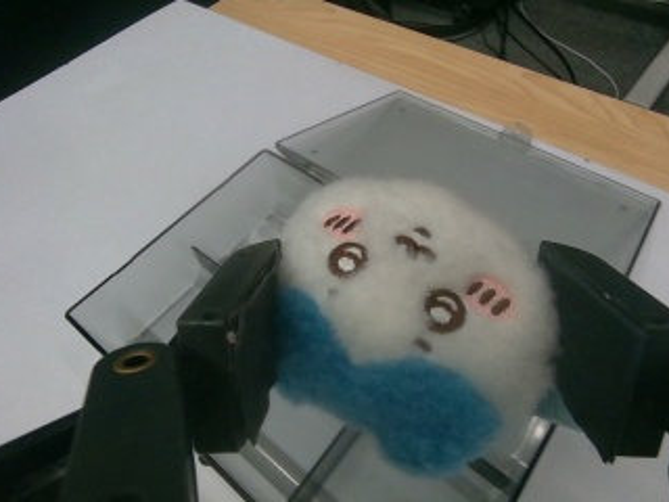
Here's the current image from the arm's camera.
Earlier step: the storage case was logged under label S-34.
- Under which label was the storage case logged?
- S-34
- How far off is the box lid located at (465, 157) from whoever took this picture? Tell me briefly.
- Looks like 28.4 centimeters.
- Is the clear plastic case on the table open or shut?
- Open
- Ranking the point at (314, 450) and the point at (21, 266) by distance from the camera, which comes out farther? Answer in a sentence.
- It's the point at (21, 266).
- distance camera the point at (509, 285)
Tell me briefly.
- 7.2 centimeters, roughly.
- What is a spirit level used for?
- It is used to check whether a surface is perfectly horizontal or vertical.
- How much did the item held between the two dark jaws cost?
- The photo doesn't show its price, so I can't tell.
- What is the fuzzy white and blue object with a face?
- A plush toy
